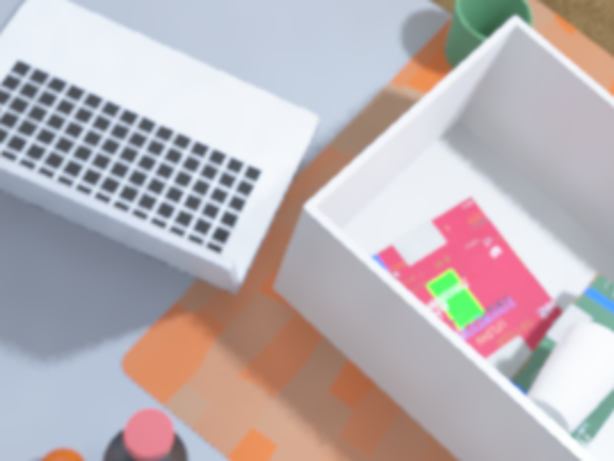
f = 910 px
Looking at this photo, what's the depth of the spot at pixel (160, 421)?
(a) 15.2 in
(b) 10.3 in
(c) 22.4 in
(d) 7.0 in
(c) 22.4 in
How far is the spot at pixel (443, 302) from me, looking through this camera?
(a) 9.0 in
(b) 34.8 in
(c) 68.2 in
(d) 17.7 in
(b) 34.8 in
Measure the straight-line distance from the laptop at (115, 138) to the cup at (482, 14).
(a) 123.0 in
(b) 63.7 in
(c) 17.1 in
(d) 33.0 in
(c) 17.1 in
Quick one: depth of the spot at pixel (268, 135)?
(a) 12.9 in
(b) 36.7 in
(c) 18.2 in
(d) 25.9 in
(b) 36.7 in
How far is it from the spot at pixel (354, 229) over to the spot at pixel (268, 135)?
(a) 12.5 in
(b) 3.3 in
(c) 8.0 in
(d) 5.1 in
(d) 5.1 in
